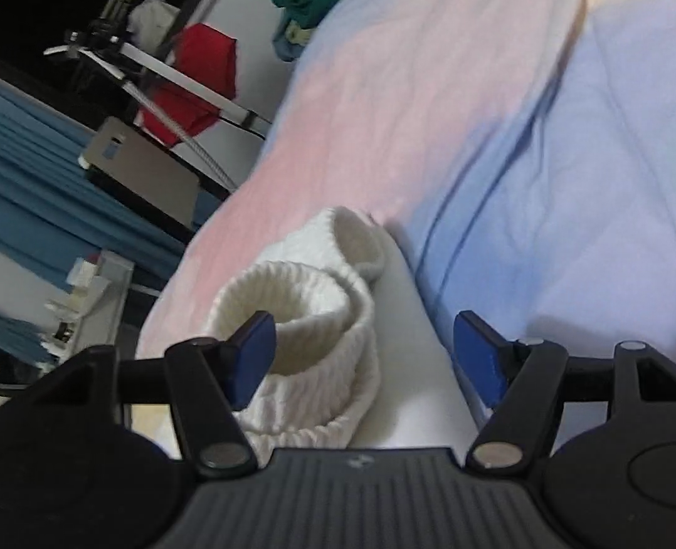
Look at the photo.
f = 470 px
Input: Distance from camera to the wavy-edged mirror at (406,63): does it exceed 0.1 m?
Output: I don't see any wavy-edged mirror in this image.
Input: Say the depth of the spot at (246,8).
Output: 1.55 m.
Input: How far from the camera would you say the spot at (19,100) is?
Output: 1.58 m.
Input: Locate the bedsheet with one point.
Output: (638,136)
